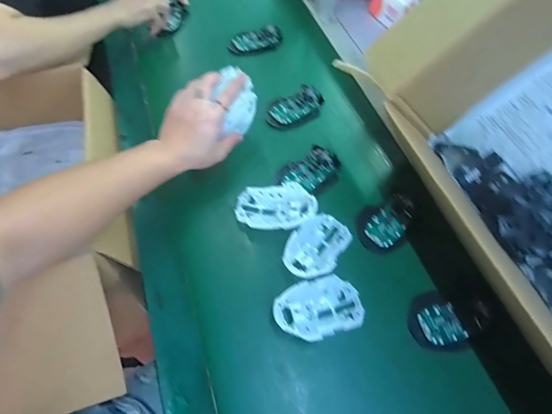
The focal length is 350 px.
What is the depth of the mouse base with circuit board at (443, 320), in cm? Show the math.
Edges: (406, 319), (490, 319)
Actual size ≈ 11.1 cm
Size in pixels = 490 - 406 = 84 px
Depth = focal length · actual size / size in pixels = 350 · 11.1 / 84 = 46.2 cm
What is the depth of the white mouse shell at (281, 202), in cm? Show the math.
Edges: (233, 212), (317, 201)
Actual size ≈ 12.4 cm
Size in pixels = √((317 - 233)² + (212 - 201)²) = 85 px
Depth = focal length · actual size / size in pixels = 350 · 12.4 / 85 = 51.1 cm
